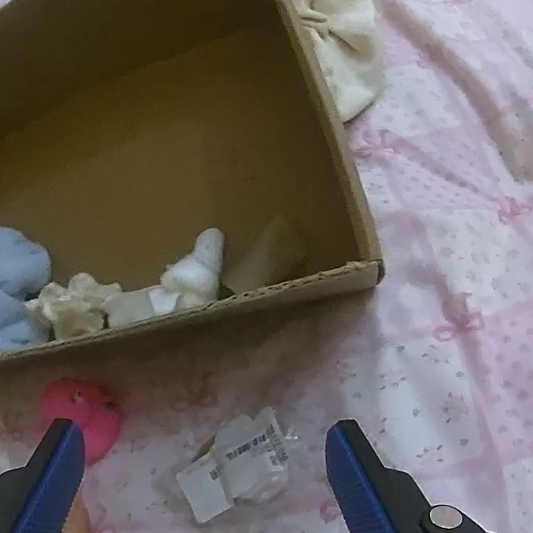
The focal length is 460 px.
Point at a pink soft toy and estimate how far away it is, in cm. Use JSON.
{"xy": [82, 402], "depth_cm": 21.5}
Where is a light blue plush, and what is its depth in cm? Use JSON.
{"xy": [4, 271], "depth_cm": 26.0}
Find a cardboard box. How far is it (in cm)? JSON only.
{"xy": [147, 97], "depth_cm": 26.5}
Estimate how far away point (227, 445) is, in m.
0.196
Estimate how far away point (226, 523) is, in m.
0.188
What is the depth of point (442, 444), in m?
0.156
